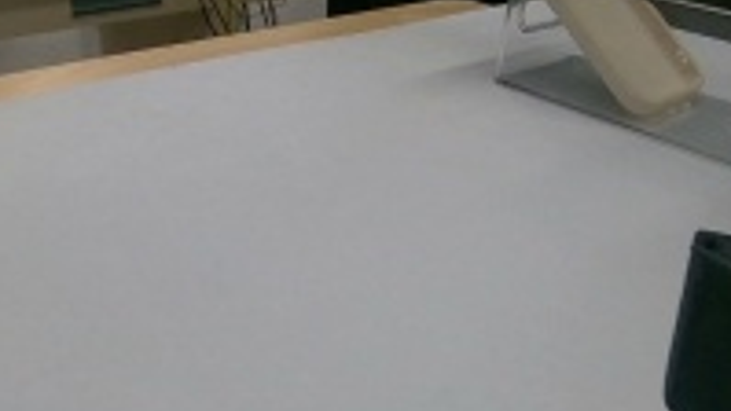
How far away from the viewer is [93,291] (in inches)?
10.76

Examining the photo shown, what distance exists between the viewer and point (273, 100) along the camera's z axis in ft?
1.513

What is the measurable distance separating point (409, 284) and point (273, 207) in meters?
0.075

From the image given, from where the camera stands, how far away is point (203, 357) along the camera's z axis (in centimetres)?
25.0

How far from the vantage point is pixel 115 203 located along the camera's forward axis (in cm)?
33.1

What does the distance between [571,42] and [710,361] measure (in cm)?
43.2

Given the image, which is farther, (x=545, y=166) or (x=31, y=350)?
(x=545, y=166)

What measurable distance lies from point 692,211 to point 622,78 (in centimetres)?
11.0

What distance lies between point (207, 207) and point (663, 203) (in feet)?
0.677

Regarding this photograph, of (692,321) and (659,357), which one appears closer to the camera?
(692,321)

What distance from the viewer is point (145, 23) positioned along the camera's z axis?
168.6cm

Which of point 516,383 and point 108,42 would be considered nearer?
point 516,383

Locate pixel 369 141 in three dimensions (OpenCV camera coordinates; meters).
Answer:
(0.000, -0.033, 0.421)

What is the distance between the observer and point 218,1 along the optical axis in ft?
5.743

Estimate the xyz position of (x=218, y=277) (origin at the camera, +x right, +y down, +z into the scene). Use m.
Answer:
(-0.055, 0.027, 0.292)

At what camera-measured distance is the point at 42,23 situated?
58.33 inches

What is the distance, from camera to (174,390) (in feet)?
0.767

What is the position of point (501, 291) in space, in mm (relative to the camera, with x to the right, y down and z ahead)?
(48, 32, 309)

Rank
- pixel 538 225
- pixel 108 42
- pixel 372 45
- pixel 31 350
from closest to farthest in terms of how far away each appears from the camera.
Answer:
pixel 31 350
pixel 538 225
pixel 372 45
pixel 108 42

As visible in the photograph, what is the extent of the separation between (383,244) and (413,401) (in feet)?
0.310

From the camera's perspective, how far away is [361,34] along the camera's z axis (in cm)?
60.3

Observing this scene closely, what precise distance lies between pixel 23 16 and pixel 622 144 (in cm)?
131.7

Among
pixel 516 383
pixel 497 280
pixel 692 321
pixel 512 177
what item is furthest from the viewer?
pixel 512 177
